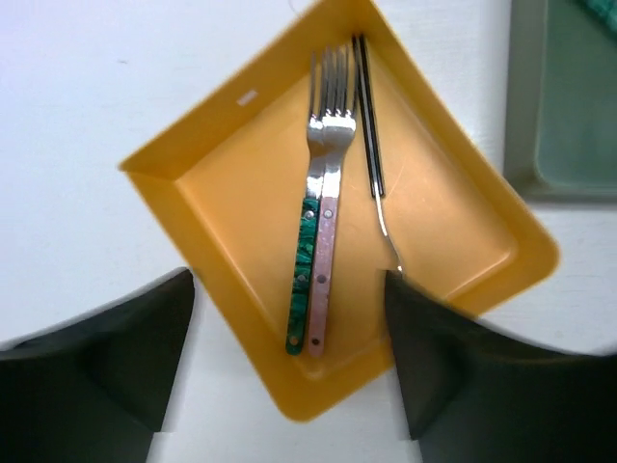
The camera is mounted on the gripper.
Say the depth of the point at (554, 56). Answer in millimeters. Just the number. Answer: 242
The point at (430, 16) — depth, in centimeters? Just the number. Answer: 25.9
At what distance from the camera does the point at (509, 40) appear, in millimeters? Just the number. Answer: 246
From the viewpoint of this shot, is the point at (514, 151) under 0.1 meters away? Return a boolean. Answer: False
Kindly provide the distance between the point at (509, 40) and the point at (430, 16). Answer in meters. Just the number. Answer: 0.054
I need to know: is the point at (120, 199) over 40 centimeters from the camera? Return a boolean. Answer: False
